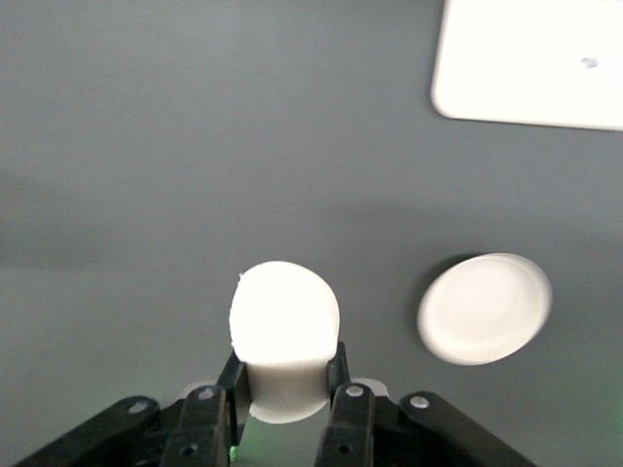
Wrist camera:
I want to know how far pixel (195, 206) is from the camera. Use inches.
21.9 inches

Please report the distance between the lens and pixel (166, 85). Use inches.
19.6 inches

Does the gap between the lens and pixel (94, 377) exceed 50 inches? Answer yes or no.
No

